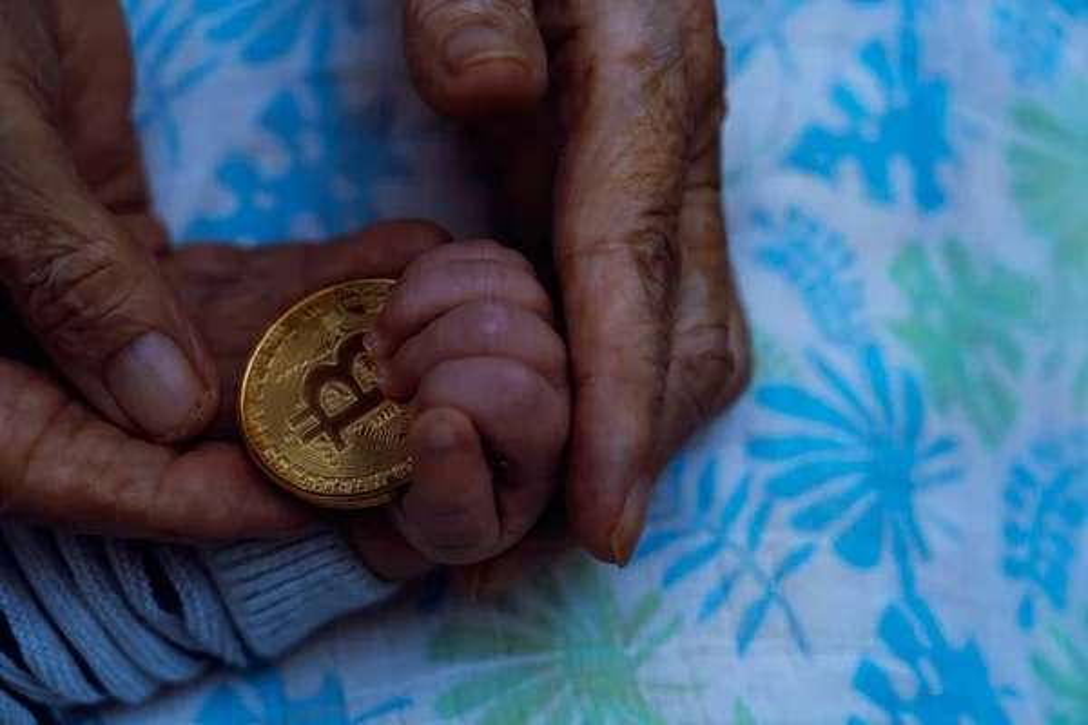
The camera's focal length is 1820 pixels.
In camera coordinates, the gold bitcoin coin has a depth of 32.6 centimeters.
The span of the gold bitcoin coin from edge to edge is 3.8 centimeters.
